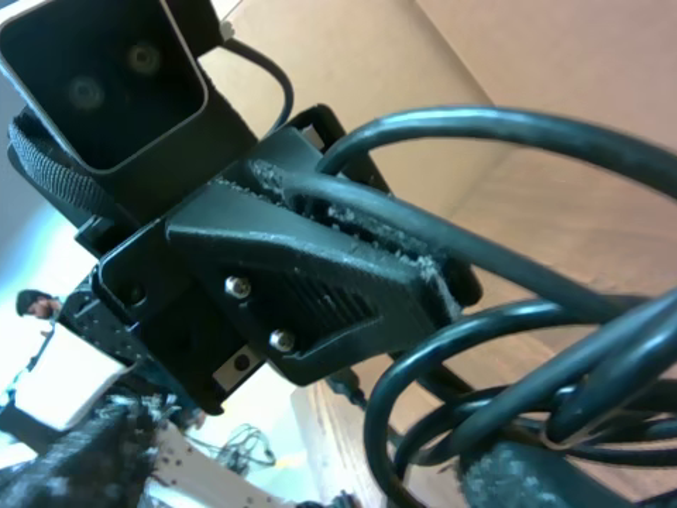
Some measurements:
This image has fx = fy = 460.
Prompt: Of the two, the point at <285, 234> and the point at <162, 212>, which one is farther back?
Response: The point at <162, 212>.

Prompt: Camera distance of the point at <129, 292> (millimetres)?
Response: 124 millimetres.

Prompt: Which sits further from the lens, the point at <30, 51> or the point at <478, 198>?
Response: The point at <478, 198>.

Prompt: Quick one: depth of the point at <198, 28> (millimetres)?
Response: 130 millimetres.

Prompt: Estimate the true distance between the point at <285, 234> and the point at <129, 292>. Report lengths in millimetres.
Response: 55 millimetres.

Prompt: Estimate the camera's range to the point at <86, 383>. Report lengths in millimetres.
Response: 332 millimetres.

